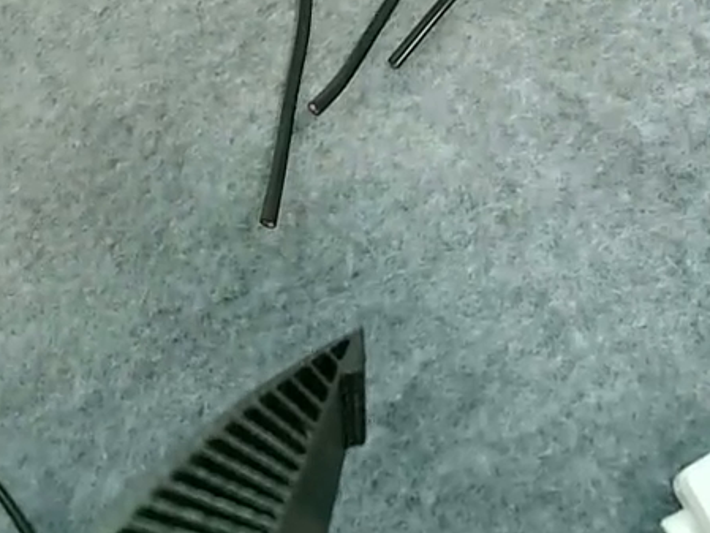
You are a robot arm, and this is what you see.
(1) Please report the distance between the lens and the surface at (476,141).
Solution: 23.6 centimeters
(2) Answer this for the image: the surface at (614,325) closer to the camera than the surface at (394,125)? Answer yes or no.
Solution: yes
(3) Report the depth value at the surface at (620,326).
Solution: 19.8 centimeters
(4) What depth would a depth sensor at the camera report for the surface at (241,293)?
Solution: 24.0 centimeters
(5) Which is further off, the surface at (592,386) or the surface at (226,120)?
Solution: the surface at (226,120)
